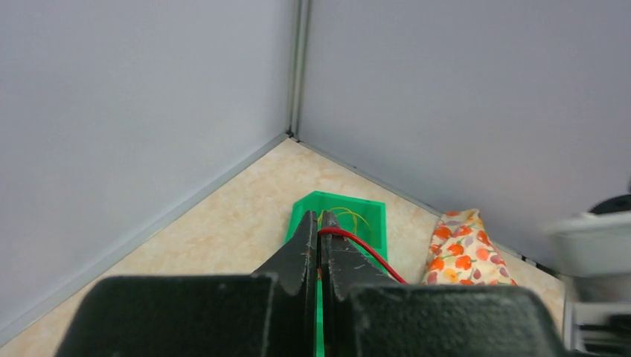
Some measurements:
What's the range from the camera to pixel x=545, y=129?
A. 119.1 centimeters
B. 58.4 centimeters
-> B
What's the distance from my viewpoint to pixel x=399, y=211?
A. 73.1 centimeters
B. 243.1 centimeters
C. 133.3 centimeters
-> A
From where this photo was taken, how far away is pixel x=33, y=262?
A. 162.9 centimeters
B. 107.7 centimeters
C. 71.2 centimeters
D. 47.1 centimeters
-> D
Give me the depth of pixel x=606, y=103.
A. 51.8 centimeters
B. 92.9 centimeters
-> A
